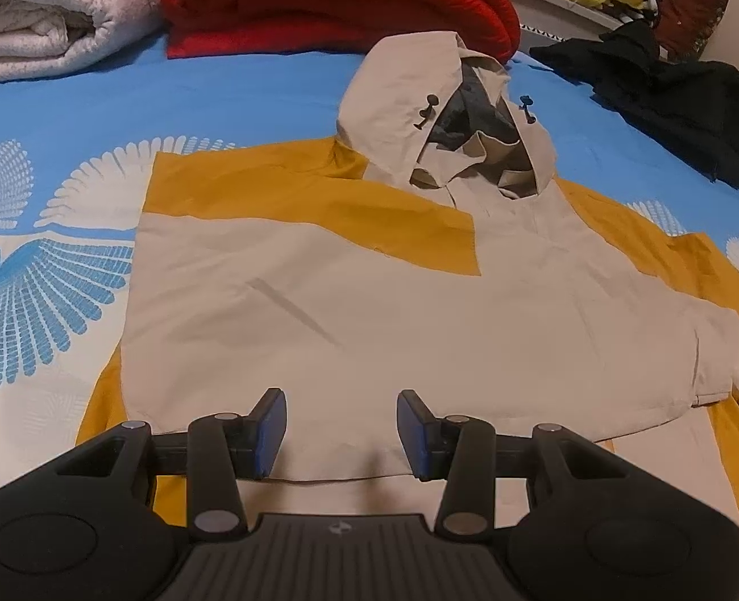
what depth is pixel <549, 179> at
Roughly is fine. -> Approximately 41 cm.
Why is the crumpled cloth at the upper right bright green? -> It isn't green, the crumpled cloth at the upper right is black.
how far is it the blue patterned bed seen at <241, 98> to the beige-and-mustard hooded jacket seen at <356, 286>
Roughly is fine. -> It's about 33 cm.
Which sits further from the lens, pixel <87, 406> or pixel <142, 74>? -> That would be pixel <142, 74>.
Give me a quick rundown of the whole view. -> A beige and mustard hooded jacket is laid out, partly folded, with its hood pointing away from the gripper. Behind it are a red bundle of fabric, a whitish one at the left and a crumpled black cloth at the right. Two dark gripper jaws are open at the bottom of the frame.
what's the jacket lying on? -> A bed with a blue-and-white patterned sheet
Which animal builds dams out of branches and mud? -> Beavers build dams from branches and mud.
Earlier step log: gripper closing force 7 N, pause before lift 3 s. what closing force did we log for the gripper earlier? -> The logged closing force was 7 N.
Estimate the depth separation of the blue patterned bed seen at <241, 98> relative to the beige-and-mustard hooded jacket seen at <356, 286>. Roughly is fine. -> By about 17 cm.
